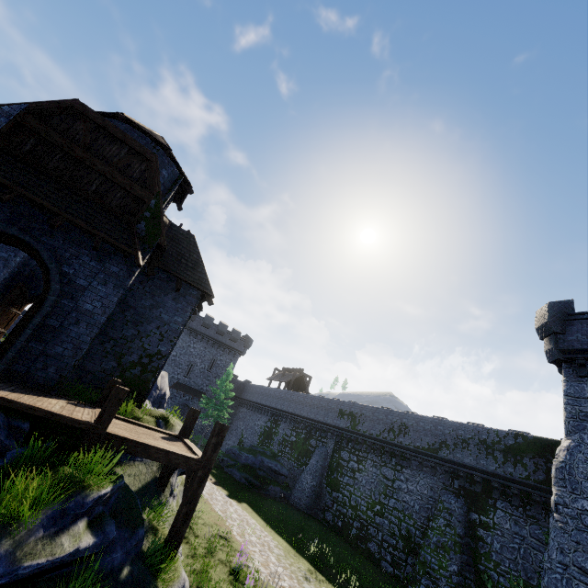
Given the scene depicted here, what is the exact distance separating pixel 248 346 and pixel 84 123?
1641 inches

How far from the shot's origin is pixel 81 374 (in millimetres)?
11602

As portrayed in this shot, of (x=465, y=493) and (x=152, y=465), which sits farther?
(x=465, y=493)

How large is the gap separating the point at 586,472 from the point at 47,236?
2267cm

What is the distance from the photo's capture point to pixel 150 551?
6.83 m

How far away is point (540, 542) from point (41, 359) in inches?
932

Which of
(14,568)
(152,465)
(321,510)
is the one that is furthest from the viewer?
(321,510)

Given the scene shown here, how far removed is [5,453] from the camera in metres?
6.39

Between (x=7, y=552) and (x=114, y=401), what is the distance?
320cm

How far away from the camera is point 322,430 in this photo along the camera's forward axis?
31312mm

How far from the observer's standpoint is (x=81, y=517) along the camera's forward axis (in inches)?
220

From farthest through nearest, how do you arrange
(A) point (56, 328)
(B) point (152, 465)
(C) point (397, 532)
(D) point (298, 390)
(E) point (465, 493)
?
(D) point (298, 390), (C) point (397, 532), (E) point (465, 493), (B) point (152, 465), (A) point (56, 328)

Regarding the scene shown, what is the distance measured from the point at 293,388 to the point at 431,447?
26931 mm

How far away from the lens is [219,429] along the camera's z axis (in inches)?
339

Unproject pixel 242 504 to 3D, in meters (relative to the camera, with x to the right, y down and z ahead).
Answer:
(-3.74, 15.17, 21.16)

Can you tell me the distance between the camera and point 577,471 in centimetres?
1271

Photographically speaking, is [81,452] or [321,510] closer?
[81,452]

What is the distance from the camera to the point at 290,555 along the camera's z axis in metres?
15.6

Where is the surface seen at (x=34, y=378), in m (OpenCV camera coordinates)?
(-7.57, 2.48, 8.58)

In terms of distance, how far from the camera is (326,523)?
83.0ft

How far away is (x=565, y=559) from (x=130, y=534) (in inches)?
632

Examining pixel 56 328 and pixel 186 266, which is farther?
pixel 186 266

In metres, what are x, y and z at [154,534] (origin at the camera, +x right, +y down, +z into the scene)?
(-3.61, 6.24, 7.63)
